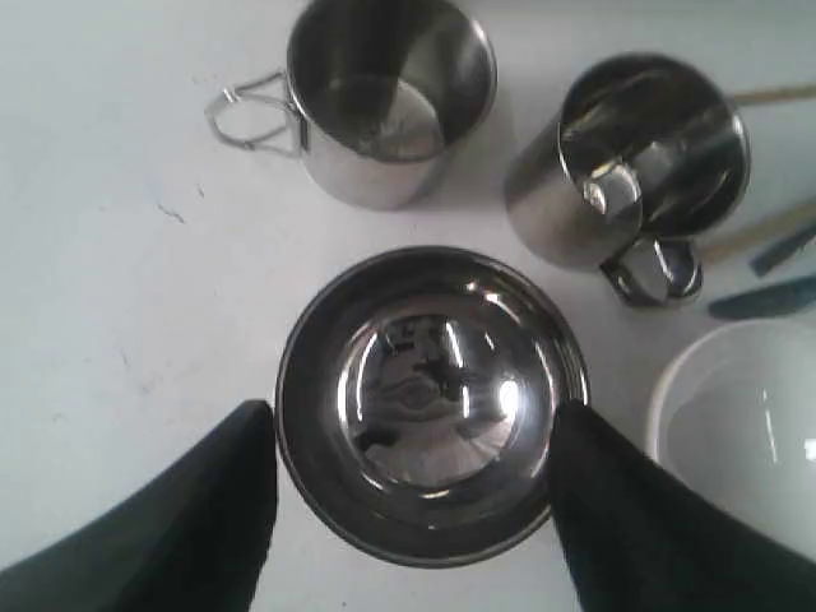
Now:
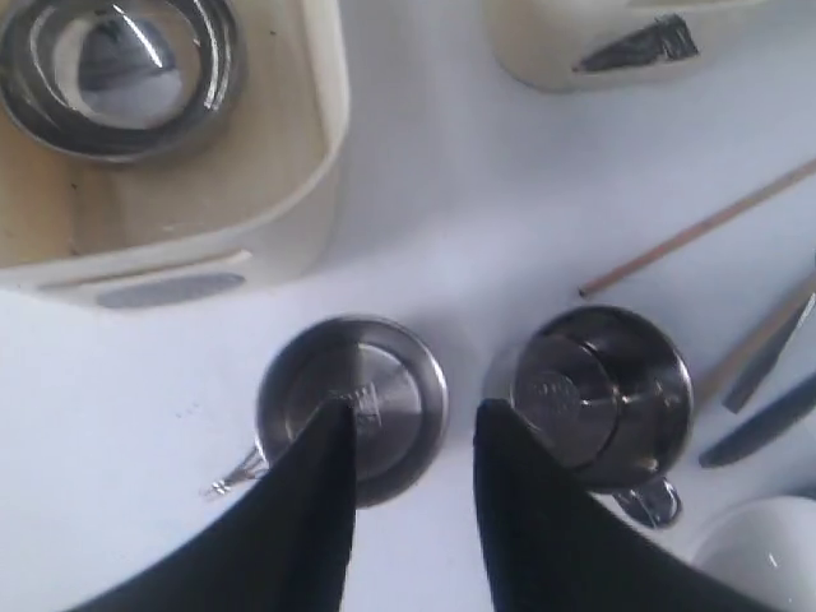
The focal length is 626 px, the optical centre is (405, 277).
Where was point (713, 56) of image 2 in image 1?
out of view
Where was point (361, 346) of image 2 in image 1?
[400, 82]
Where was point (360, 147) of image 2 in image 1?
out of view
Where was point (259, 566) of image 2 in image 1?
on the gripper
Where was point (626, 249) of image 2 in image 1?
hidden
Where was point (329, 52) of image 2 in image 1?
out of view
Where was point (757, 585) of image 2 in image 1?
[734, 439]
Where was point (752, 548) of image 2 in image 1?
[739, 402]
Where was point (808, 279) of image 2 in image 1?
out of view
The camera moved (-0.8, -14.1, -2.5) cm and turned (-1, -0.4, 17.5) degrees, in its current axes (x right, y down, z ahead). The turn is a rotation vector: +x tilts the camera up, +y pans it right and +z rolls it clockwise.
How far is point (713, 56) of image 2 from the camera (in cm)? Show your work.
Same point in image 1: out of view, so can't triangulate
Estimated depth: about 38.3 cm
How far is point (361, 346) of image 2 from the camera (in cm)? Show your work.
Same point in image 1: (400, 82)
Lens distortion: small
Corrected for the turn = (400, 82) rotated by (1, 0.4, -17.5) degrees = (344, 80)
Disparity in y = 80 - 346 = -266 px
Pixels from centre = 80 - 277 = -197 px
Depth = (focal length * move down - pixels from centre * move ahead) / disparity = (626 * (-14.1) - (-197) * (-2.5)) / (-266) = (-8826.6 - 492.5) / (-266) = -9319.1 / (-266) = 35.0 cm
